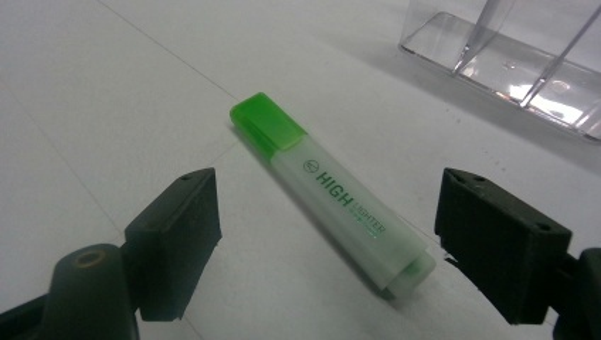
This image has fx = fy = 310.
> is the green highlighter thinner than 0.036 meters across
True or false?
true
> Give an estimate of the overall length of the green highlighter. (in m)
roughly 0.12 meters
> what is distance of the green highlighter to the camera
(in m)
roughly 0.13 meters
